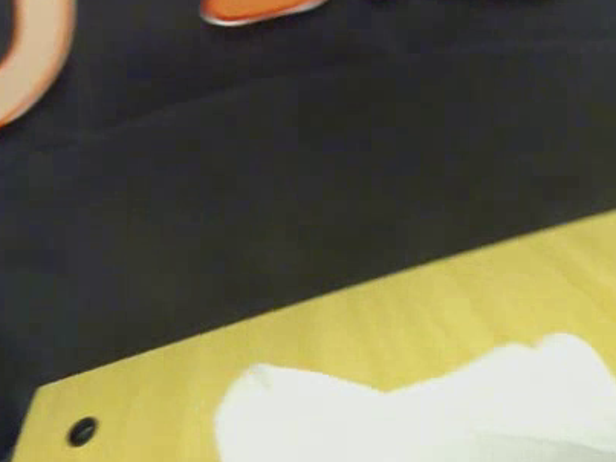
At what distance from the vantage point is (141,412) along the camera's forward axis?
0.501 meters

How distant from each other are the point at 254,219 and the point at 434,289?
210mm

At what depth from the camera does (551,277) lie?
1.527ft

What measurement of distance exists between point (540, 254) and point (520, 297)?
0.081 m

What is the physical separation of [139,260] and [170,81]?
200mm

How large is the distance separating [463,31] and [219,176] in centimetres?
26.3

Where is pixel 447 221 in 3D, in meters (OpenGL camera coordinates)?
(0.147, 0.013, -0.507)

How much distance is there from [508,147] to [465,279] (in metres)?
0.168

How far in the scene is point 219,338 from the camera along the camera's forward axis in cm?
56.2

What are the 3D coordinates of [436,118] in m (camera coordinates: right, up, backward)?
(0.113, 0.121, -0.439)

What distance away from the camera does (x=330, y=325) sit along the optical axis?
1.710 feet

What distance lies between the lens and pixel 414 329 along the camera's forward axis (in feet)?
1.535

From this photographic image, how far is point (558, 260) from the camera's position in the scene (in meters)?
0.483

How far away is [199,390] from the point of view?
0.500 metres

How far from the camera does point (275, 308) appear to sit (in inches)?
21.46

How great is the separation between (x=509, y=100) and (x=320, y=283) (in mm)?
291

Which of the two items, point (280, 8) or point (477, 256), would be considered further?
point (477, 256)

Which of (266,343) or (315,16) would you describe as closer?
(315,16)

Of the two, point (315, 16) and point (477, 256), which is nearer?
point (315, 16)

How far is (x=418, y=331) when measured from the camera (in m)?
0.464

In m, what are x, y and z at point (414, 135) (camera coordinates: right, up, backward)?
(0.095, 0.103, -0.447)
